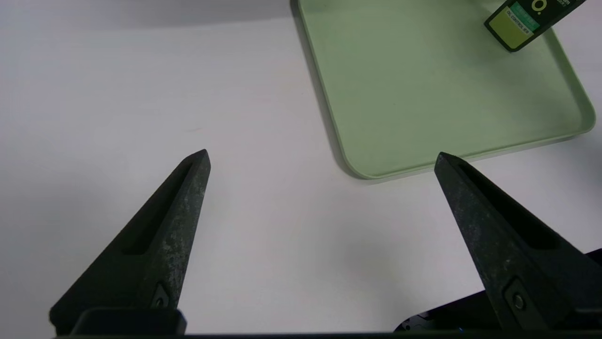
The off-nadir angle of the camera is 20 deg.
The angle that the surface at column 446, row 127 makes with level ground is 0 deg.
